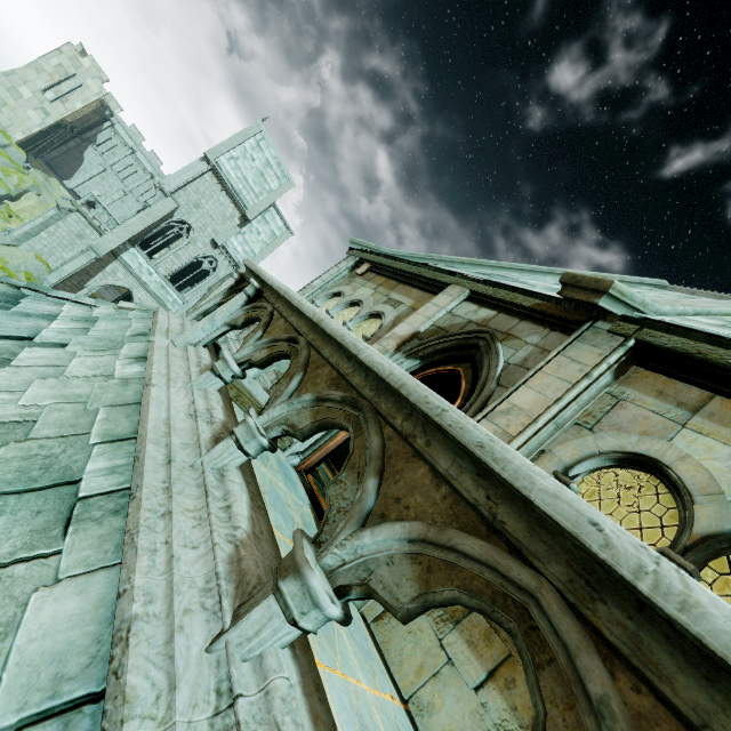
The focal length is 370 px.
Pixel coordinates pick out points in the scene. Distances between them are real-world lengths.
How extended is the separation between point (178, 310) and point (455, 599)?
3352cm

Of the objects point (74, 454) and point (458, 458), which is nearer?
point (458, 458)

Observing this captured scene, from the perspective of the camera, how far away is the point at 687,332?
3662 mm

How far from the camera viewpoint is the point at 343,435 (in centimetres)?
532

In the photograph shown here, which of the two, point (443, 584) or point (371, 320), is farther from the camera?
point (371, 320)

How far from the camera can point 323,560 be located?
123 cm

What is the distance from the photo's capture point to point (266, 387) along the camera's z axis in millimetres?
6852

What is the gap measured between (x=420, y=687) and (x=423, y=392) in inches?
106

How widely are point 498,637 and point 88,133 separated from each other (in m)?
70.6

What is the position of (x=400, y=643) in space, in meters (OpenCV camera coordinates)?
(0.29, 2.31, 3.04)

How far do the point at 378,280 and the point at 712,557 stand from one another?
7.03 metres

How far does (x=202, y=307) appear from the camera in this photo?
175 inches

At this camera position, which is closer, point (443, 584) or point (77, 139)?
point (443, 584)

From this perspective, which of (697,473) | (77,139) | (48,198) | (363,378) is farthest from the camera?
(77,139)

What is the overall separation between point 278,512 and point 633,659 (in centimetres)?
295

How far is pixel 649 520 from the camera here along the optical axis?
13.6 metres

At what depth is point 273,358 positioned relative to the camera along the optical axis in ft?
8.71

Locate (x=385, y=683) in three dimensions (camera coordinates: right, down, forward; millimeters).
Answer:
(150, 2390, 2746)

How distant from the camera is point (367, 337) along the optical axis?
6.68 m

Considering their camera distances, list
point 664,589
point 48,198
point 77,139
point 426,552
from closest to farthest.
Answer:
point 664,589 < point 426,552 < point 48,198 < point 77,139

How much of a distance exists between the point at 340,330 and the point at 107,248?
28027 mm

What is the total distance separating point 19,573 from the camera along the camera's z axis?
129 centimetres

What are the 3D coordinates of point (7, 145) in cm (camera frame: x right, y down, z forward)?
(-3662, -2248, 3738)
